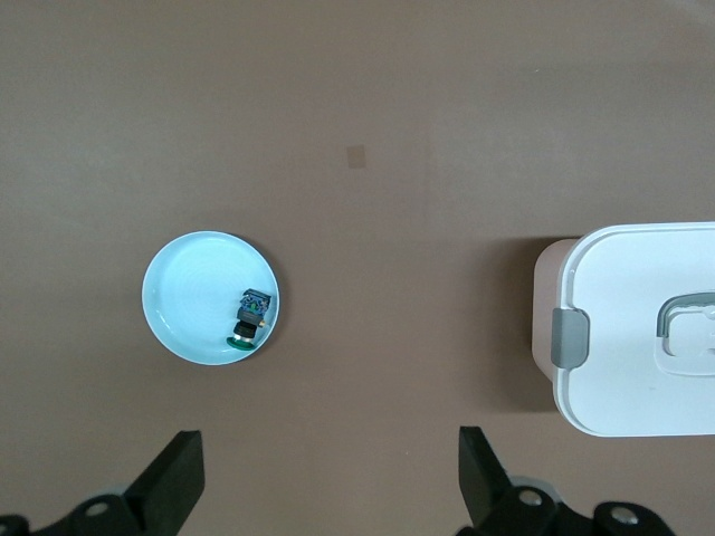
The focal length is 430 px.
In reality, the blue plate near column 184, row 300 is 18.4 cm wide.
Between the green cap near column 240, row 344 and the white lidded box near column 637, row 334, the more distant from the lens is the green cap.
